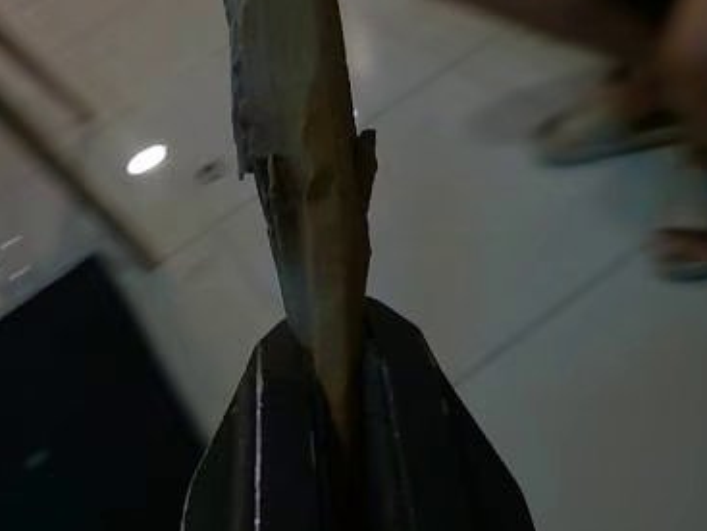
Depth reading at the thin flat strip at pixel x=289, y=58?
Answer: 9.0 cm
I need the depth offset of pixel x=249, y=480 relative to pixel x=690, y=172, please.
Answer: -100.1 cm
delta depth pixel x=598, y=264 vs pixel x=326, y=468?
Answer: 95.9 cm
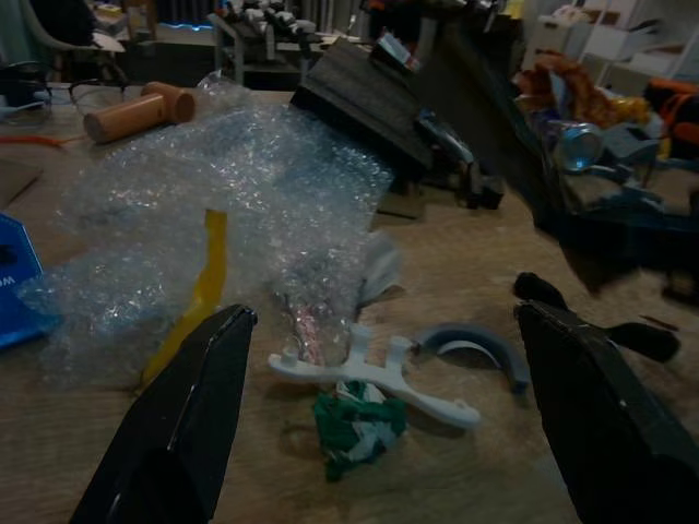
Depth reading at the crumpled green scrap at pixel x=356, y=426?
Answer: 19.7 cm
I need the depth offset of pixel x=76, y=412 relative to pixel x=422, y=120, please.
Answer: -24.6 cm
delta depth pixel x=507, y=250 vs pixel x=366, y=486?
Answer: 18.4 cm
